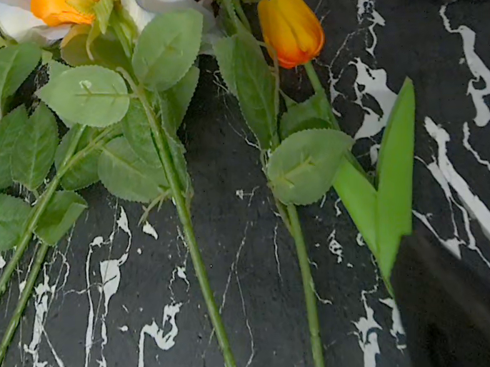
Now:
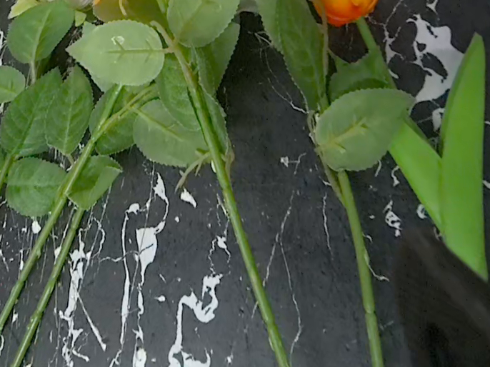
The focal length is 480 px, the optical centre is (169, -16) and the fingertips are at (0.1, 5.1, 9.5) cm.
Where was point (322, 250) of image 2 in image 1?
[273, 277]
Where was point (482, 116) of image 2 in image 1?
[412, 151]
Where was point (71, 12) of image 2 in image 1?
[38, 51]
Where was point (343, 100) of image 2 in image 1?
[292, 139]
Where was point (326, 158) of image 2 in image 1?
[276, 192]
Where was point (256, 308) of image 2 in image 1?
[213, 335]
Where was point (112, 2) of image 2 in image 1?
[79, 45]
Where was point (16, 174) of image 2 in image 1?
out of view
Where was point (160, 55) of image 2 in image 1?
[125, 99]
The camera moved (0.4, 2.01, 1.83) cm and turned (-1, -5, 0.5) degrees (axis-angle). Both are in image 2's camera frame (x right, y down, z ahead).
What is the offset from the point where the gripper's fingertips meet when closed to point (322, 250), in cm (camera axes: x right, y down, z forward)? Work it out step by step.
In image 1: (273, 277)
Lens distortion: small, but non-square pixels can throw off triangulation
Estimated depth: about 24.4 cm
Right of the camera: about 7.8 cm
Down from the camera: about 12.6 cm
From the fingertips = (right, down, depth) - fingertips = (7.8, 12.6, 24.4) - (0.1, 5.1, 9.5) = (7.7, 7.5, 14.9) cm
Between the fingers? no
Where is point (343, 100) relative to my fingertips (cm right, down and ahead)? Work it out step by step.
In image 1: (292, 139)
Lens distortion: small, but non-square pixels can throw off triangulation
Estimated depth: about 24.2 cm
Right of the camera: about 8.8 cm
Down from the camera: about 5.5 cm
From the fingertips = (right, down, depth) - fingertips = (8.8, 5.5, 24.2) - (0.1, 5.1, 9.5) = (8.7, 0.4, 14.7) cm
Between the fingers? no
